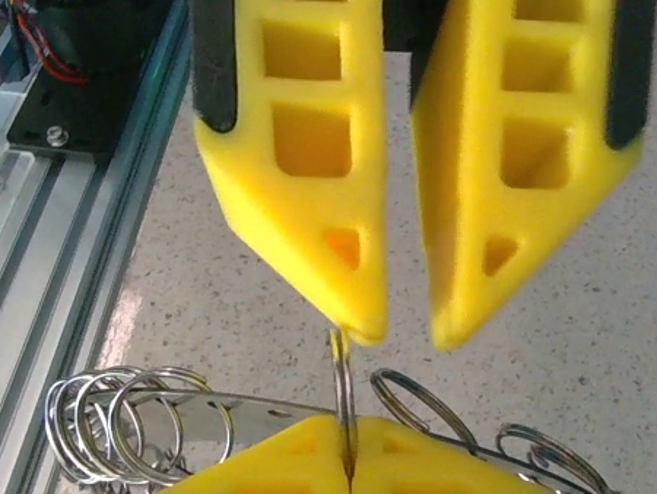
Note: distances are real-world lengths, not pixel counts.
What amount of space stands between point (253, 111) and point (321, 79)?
1.3 cm

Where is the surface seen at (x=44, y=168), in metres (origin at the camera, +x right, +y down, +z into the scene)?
(-0.191, -0.053, 0.386)

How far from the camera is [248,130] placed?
76 millimetres

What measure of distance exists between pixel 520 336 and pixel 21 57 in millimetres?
410

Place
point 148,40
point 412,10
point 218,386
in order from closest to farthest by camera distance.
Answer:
point 412,10
point 218,386
point 148,40

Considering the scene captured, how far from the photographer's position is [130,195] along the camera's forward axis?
1.251 feet

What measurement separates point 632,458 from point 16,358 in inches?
13.67

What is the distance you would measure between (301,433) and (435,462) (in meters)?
0.020

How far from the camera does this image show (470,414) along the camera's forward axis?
12.62 inches

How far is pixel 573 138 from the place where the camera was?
79 millimetres

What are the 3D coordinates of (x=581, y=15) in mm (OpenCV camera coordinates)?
(36, -33, 79)

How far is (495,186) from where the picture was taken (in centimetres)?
7.8

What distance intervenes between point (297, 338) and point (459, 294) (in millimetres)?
265

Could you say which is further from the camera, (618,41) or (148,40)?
(148,40)

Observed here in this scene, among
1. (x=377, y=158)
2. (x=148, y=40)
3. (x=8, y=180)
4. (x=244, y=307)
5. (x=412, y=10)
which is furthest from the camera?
(x=148, y=40)

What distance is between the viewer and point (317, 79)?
0.084 meters

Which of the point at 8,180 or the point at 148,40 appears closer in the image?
the point at 8,180

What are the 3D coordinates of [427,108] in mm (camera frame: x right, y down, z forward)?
(19, -26, 107)

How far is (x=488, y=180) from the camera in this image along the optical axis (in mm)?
78

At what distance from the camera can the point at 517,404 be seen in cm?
32.5

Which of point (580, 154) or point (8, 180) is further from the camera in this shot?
point (8, 180)

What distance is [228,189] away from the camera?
0.079 m
